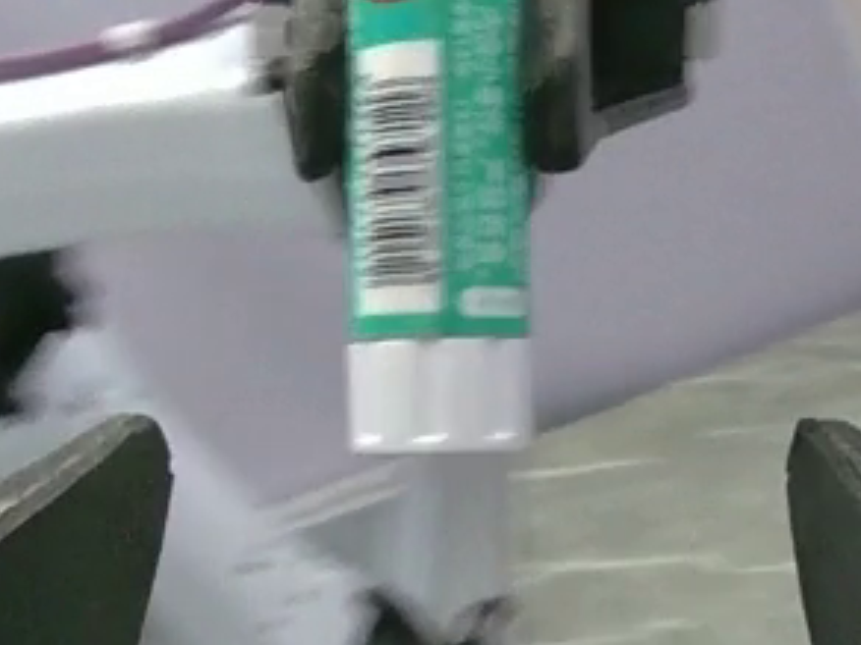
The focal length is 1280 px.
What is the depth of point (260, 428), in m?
0.91
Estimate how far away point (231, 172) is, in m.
0.36
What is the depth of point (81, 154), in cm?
37.8
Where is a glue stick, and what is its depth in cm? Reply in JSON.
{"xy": [440, 187], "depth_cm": 12.9}
